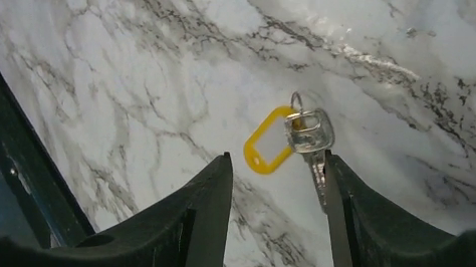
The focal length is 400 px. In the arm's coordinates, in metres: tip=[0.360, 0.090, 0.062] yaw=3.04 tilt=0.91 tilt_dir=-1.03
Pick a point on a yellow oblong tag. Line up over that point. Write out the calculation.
Yellow oblong tag: pixel (265, 168)
Spot straight below the gripper: (341, 137)
Error right in the image ~ -0.049 m
Error up in the image ~ -0.025 m
Image right, in the arm's axes = (cos(yaw), sin(yaw)) = (cos(3.04), sin(3.04)) = (-0.995, 0.101)
Image up, in the arm's axes = (-sin(yaw), cos(yaw)) = (-0.101, -0.995)
Move = error right * image right + error up * image up = -0.049 * (-0.995, 0.101) + (-0.025) * (-0.101, -0.995) = (0.051, 0.020) m
Goal = tip + move = (0.360, 0.090) + (0.051, 0.020) = (0.411, 0.110) m
Length of the move = sqrt(0.051**2 + 0.020**2) = 0.055 m
Lined up before moving (within 0.02 m)? 0.055 >= 0.02, so no
